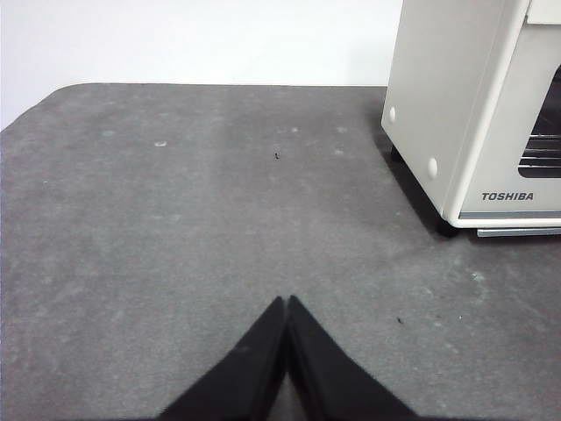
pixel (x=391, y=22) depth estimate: 665 mm
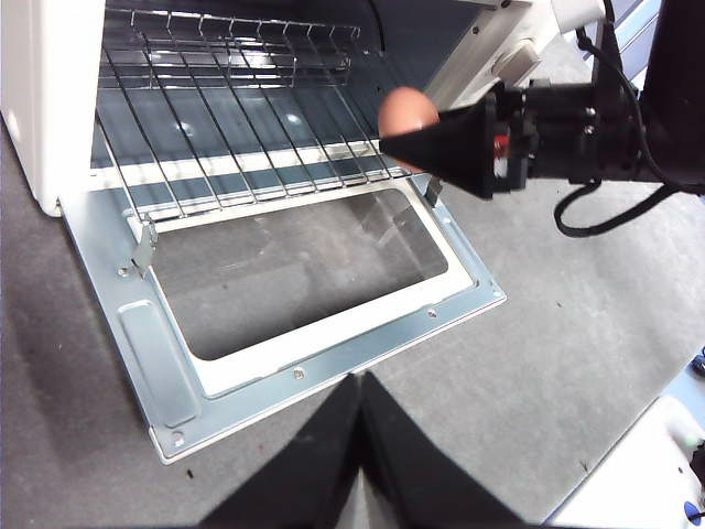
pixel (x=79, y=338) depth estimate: 293 mm
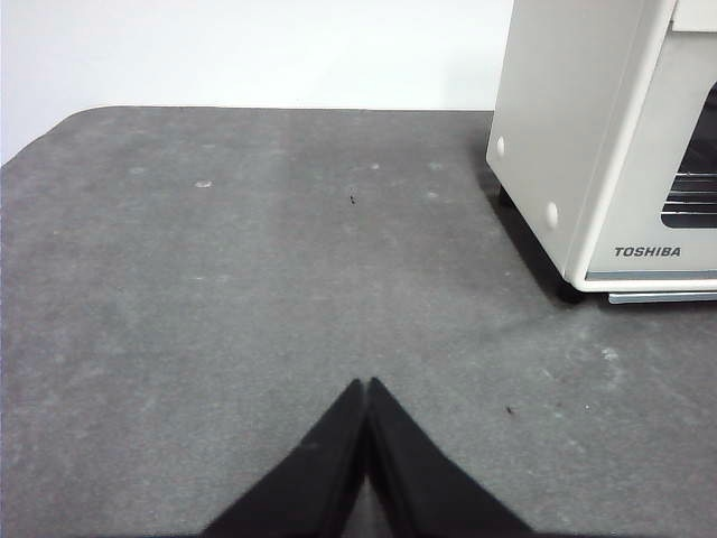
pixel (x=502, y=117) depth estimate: 435 mm
